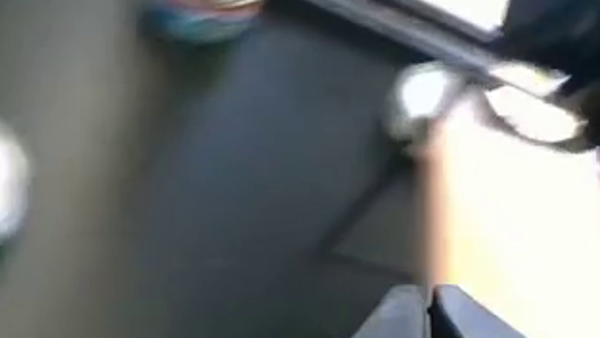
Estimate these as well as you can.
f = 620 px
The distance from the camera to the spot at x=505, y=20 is 17.9 cm.
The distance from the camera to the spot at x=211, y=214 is 40.3 cm.
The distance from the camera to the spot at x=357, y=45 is 55.1 cm.
